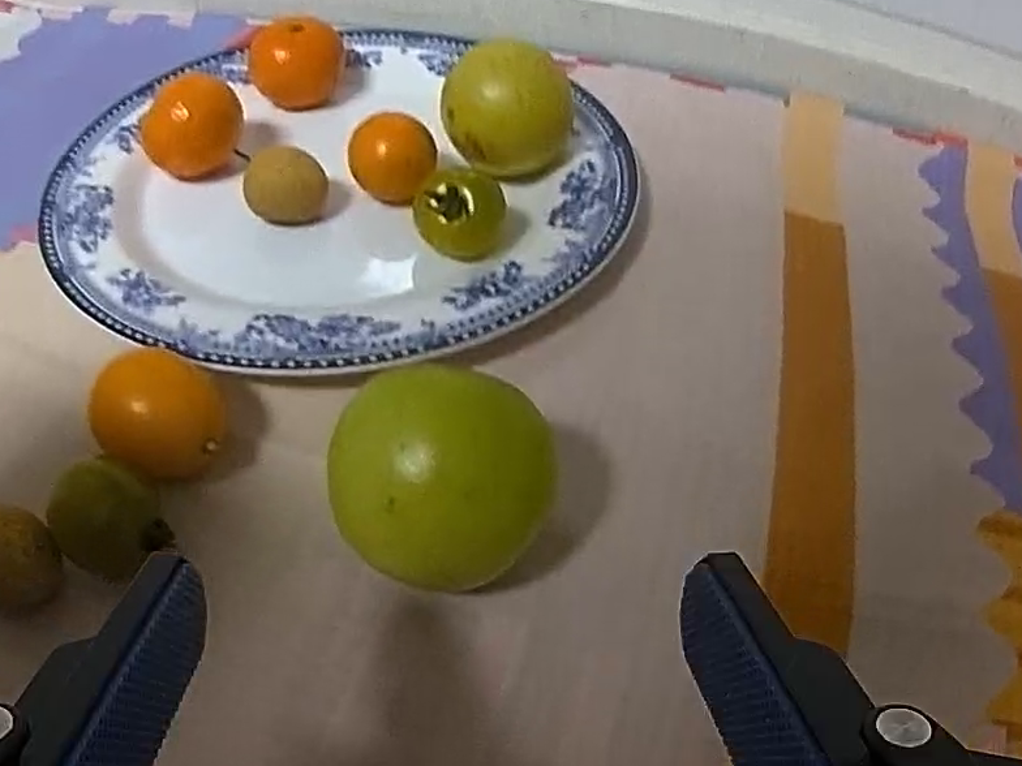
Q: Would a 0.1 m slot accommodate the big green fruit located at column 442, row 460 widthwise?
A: Yes.
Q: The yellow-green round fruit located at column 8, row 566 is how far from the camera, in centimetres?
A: Maybe 15.8 cm.
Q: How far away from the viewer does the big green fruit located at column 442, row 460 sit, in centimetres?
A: Roughly 15.3 cm from the viewpoint.
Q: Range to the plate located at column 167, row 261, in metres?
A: Around 0.257 m.
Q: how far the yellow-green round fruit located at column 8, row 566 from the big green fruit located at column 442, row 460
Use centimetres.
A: Straight line: 10.3 cm.
